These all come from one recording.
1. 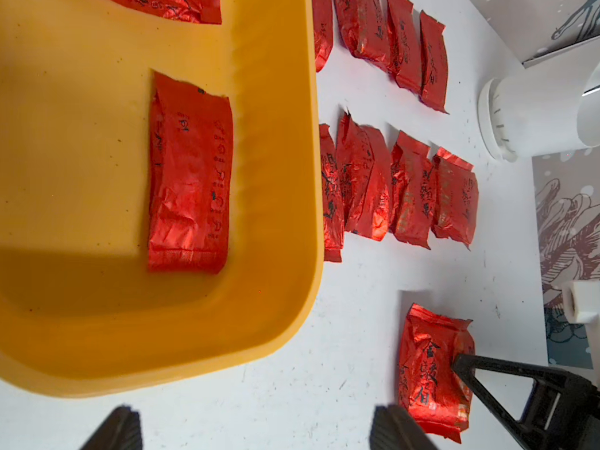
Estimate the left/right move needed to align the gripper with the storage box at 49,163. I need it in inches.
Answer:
left 3.9 inches
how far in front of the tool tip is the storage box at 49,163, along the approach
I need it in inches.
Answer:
4.3 inches
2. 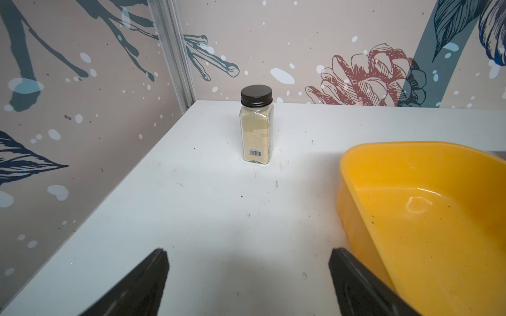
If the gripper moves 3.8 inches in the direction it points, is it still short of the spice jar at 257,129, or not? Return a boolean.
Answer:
true
